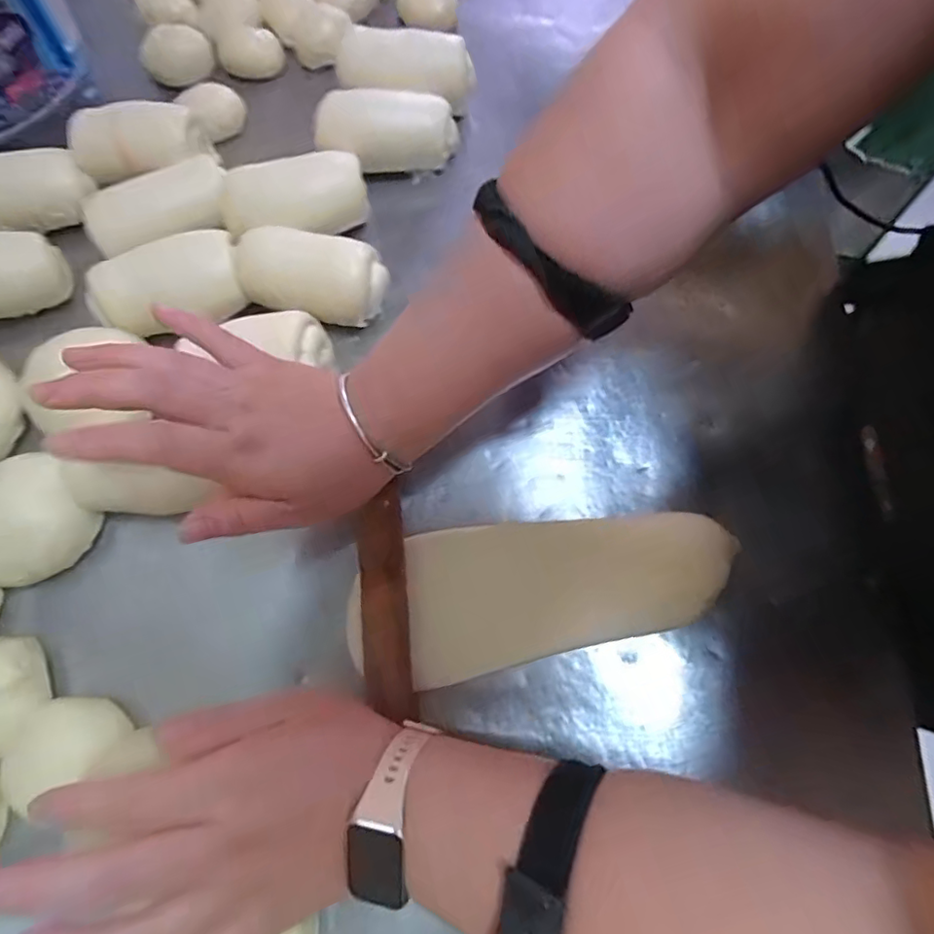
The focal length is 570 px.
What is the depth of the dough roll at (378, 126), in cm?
42.4
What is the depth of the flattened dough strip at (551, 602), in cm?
33.2
